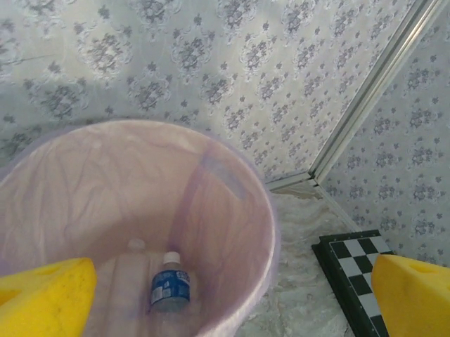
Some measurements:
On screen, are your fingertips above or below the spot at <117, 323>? above
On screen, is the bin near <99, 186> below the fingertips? no
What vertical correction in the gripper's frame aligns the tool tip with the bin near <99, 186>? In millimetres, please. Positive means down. 113
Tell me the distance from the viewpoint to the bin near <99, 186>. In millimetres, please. 378
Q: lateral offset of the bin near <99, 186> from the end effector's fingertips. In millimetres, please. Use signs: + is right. -182
